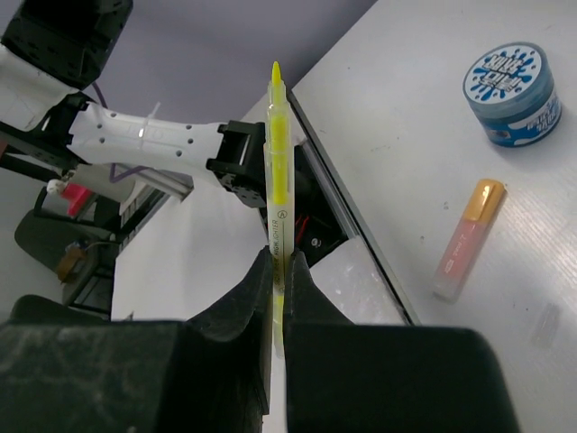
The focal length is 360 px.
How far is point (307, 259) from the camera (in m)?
0.45
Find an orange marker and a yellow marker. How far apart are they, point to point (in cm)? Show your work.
Orange marker: pixel (469, 239), depth ≈ 32.0 cm
Yellow marker: pixel (276, 162), depth ≈ 11.2 cm
Difference in the image plane ≈ 16.8 cm
Depth difference = 32.0 - 11.2 = 20.8 cm
Total distance = sqrt(difference in the image plane^2 + depth difference^2) = sqrt(16.8^2 + 20.8^2) = 26.7 cm
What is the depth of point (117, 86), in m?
0.61
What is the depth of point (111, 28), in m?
0.24
